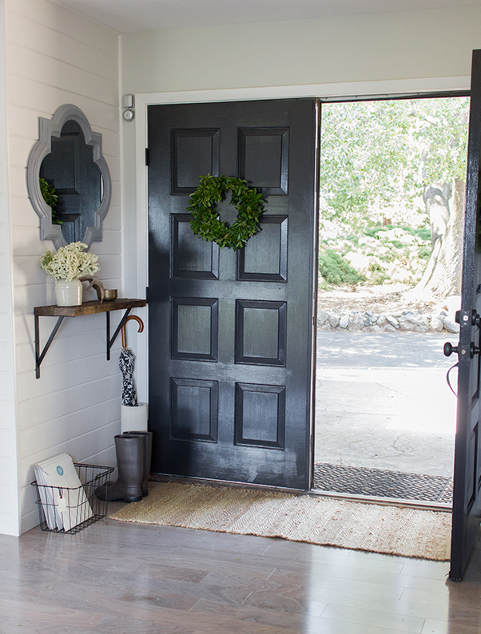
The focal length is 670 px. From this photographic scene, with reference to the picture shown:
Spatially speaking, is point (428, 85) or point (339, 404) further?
point (339, 404)

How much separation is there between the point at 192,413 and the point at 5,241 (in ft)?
4.89

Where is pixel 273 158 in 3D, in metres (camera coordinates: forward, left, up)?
(3.67, -0.18, 0.87)

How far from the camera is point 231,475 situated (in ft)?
12.8

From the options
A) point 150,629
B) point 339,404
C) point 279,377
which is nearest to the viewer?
point 150,629

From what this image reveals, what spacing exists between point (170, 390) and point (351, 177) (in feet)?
20.0

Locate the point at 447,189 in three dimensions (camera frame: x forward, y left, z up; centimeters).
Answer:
(958, -295, 182)

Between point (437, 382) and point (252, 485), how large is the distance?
13.3 ft

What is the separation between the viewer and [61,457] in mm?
3437

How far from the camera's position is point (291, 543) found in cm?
314

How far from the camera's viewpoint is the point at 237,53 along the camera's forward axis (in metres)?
3.69

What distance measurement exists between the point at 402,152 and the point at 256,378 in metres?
6.22

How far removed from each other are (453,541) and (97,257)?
225cm

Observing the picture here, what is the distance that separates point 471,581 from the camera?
2759 mm

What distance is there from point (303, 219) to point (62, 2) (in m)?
1.64

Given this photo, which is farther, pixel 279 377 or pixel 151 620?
pixel 279 377

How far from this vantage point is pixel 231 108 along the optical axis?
3.72 m

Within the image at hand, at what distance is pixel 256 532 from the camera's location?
3256 millimetres

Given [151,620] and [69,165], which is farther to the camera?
[69,165]

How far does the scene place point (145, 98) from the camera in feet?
12.7

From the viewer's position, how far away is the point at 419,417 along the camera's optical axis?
596 cm

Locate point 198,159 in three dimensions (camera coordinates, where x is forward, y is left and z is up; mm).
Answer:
(3809, 237, 892)

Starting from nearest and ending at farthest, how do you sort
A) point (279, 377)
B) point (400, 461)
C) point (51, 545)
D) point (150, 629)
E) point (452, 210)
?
point (150, 629) → point (51, 545) → point (279, 377) → point (400, 461) → point (452, 210)
